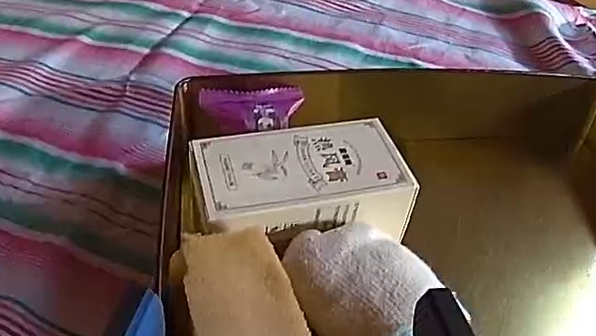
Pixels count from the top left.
[request] Spin the picture a full turn in its own plane. Which side of the yellow sponge is the rolled white sock at x=367, y=298 on then, left or right?
[reply] right
[request] Turned a quarter turn counterclockwise, would the purple packet at x=254, y=107 sit above the rolled white sock at x=367, y=298 in the picture?
[reply] no
[request] Would the camera flash's light be stronger by the time it reached the purple packet at x=254, y=107 than at the yellow sponge?
[reply] no
[request] Would the purple packet at x=254, y=107 need a longer hook than the yellow sponge to pull it in to the camera?
[reply] yes
[request] Suppose the wrist-camera picture is spun 180 degrees. Of the rolled white sock at x=367, y=298 or the purple packet at x=254, y=107, which ends up closer to the image's top?
[reply] the rolled white sock
